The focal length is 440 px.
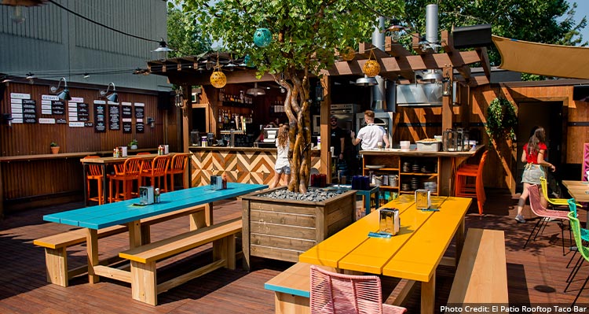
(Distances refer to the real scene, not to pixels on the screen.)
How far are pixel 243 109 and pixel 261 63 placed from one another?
27.2 ft

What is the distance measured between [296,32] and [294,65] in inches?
13.9

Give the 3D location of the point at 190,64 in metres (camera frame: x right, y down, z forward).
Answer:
(-2.11, -1.88, 8.91)

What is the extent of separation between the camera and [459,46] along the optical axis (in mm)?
3875

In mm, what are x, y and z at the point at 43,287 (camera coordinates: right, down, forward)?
(-2402, 1248, 4211)

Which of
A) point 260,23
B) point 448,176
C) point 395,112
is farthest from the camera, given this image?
point 395,112

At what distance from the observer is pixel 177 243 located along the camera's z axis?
4.15 metres

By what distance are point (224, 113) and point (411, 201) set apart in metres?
8.28

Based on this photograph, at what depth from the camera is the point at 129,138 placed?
10.8 meters

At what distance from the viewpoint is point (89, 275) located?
4.31 meters

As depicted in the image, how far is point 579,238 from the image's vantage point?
11.6ft

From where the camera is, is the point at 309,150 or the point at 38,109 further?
the point at 38,109

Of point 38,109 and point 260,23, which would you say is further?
point 38,109

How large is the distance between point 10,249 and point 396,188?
5.73 m

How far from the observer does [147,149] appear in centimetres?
1083

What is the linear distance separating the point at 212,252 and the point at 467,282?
3.02 meters

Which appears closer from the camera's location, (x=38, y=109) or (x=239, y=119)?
(x=38, y=109)

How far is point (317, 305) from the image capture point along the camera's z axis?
241 centimetres

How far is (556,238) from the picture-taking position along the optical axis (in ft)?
18.9

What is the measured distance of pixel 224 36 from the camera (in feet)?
14.8

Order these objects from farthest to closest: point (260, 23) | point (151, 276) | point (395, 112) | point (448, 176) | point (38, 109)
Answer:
1. point (395, 112)
2. point (38, 109)
3. point (448, 176)
4. point (260, 23)
5. point (151, 276)

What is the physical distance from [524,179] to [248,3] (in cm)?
495

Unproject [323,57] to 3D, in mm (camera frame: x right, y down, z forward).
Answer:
(321, -1086, 4789)
